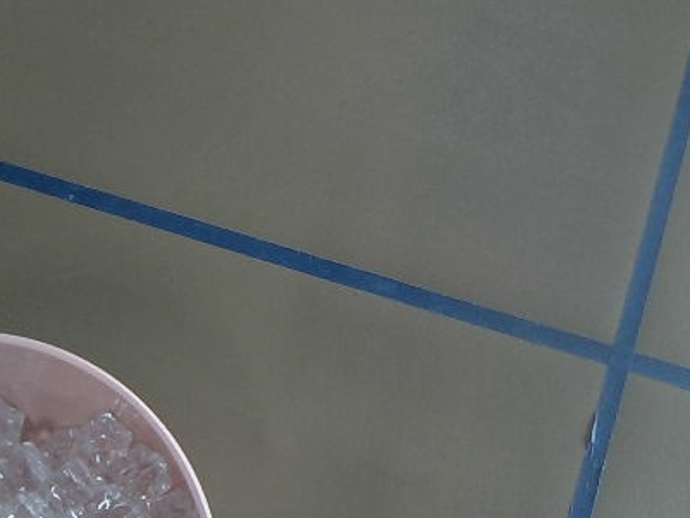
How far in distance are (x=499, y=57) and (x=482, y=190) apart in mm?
75

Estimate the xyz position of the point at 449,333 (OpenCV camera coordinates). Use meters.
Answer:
(0.052, 0.036, 0.389)

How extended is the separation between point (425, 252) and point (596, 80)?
0.130 m

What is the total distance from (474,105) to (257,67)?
0.381ft

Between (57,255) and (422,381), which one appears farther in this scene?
(57,255)

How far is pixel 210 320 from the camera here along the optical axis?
396 millimetres

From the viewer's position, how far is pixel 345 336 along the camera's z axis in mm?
391

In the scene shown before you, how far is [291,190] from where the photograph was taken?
0.412 metres

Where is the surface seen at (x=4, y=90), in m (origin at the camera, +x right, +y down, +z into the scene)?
(-0.179, -0.089, 0.434)

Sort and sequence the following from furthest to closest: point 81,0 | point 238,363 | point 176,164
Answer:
1. point 81,0
2. point 176,164
3. point 238,363

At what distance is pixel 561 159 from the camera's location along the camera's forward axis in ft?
1.344

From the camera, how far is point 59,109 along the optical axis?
0.430 meters

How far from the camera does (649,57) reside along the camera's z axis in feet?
1.386

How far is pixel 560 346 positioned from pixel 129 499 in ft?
0.693

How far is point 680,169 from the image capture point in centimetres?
40.5

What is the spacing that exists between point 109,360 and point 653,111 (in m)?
0.305

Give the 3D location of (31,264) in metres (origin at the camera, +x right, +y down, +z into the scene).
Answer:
(-0.157, 0.003, 0.408)

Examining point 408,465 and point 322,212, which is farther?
point 322,212

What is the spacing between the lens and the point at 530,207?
40.4 cm

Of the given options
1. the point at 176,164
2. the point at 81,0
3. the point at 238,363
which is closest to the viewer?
the point at 238,363

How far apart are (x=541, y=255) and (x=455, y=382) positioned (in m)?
0.078

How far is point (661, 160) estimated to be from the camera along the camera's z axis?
16.03 inches
